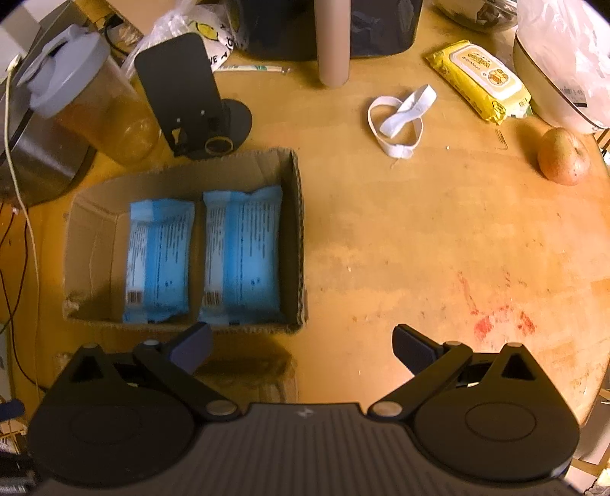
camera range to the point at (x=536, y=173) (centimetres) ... 25.9
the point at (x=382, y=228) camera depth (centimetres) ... 26.0
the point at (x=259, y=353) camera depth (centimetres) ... 24.7
